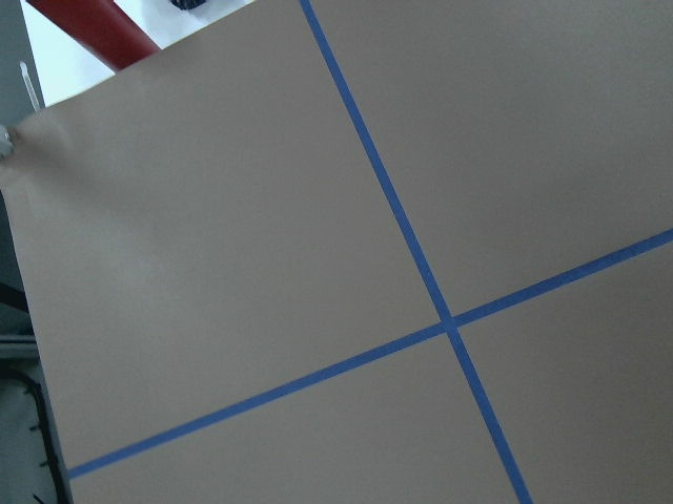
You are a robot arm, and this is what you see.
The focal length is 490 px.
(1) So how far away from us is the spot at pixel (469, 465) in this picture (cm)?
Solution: 40.5 cm
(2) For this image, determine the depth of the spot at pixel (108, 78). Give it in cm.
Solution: 54.2 cm
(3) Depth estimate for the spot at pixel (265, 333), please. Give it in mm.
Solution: 458 mm
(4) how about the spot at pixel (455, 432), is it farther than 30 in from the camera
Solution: nope
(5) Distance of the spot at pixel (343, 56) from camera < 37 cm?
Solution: nope
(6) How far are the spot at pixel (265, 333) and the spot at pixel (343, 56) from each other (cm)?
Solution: 28.3 cm
